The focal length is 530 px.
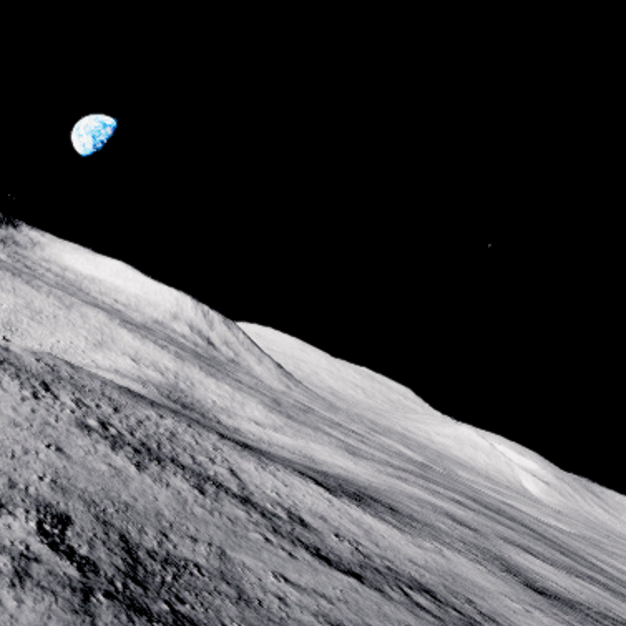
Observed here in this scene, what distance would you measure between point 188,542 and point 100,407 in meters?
19.6

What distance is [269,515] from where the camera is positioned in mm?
31301

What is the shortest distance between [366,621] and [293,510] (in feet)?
46.1

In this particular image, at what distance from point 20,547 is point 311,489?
3101 centimetres

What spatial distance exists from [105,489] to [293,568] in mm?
9076

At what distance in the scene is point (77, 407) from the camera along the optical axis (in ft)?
116

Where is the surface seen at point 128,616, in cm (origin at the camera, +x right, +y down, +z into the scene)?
(-490, 811, 1423)

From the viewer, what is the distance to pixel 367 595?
24.8 m

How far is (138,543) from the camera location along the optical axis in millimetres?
19596

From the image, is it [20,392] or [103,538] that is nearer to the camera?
[103,538]

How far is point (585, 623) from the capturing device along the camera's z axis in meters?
40.5

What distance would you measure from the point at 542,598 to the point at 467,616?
18.6 meters

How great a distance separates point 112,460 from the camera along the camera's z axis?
2797 cm

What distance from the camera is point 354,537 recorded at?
116 feet

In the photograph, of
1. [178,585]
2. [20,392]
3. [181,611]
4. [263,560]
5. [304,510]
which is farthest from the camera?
[304,510]

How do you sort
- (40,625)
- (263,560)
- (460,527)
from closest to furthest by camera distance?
(40,625) → (263,560) → (460,527)

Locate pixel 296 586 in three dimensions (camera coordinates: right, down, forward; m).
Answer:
(-0.69, 11.25, 21.93)

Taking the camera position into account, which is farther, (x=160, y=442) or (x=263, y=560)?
(x=160, y=442)

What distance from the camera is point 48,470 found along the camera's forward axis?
22.7 meters

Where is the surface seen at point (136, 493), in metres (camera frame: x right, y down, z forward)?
(-8.22, 8.52, 24.87)

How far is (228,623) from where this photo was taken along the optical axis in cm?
1614

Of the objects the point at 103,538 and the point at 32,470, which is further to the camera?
the point at 32,470

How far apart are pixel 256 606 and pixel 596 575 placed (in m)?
79.1
